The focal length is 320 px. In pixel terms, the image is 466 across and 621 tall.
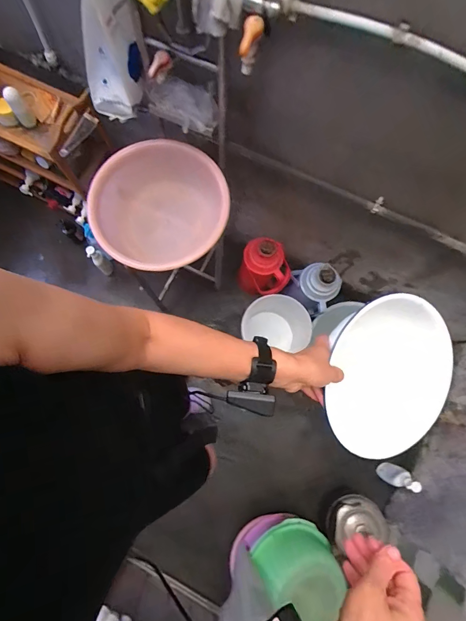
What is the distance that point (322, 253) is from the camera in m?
1.324

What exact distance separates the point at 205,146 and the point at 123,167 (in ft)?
0.822

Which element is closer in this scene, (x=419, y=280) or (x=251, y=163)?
(x=251, y=163)

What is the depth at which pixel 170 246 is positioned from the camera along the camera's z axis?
3.438 ft

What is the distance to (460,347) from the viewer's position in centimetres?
142.4

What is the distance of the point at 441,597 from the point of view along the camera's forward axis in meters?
0.955

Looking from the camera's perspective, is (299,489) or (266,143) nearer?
(266,143)

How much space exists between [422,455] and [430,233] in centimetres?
91.2

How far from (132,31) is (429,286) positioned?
1.114m

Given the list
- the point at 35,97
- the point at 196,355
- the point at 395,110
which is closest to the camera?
the point at 196,355

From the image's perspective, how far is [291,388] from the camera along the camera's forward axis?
1.582ft

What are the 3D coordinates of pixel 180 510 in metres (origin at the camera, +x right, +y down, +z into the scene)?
(-0.213, 0.802, 1.255)

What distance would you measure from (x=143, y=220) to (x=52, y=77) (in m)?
0.526

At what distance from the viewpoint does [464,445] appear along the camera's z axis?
1.193 meters

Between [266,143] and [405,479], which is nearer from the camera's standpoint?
[266,143]

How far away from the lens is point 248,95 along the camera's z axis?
0.816 m

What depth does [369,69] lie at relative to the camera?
0.771 metres

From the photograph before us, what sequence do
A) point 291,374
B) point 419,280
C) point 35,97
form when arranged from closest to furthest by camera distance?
point 291,374, point 35,97, point 419,280

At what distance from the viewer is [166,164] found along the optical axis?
95.8 centimetres

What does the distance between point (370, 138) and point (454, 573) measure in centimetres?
126.8

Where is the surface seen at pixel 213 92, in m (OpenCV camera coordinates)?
(-0.050, -0.529, 0.786)

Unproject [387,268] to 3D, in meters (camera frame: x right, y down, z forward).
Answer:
(0.551, -0.149, 1.205)

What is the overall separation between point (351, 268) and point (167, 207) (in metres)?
0.757
